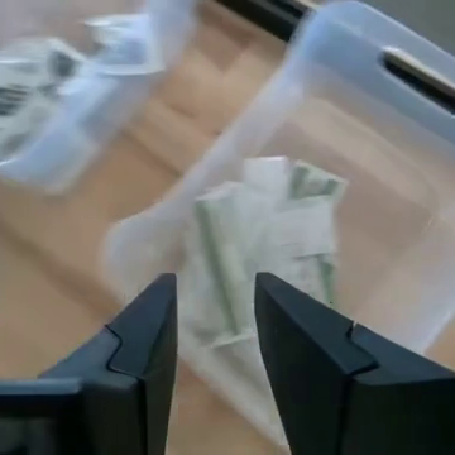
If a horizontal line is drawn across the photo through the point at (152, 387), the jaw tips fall above it.
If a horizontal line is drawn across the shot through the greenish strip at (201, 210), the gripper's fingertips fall below it.
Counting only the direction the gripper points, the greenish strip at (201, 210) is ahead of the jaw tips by 15 centimeters.
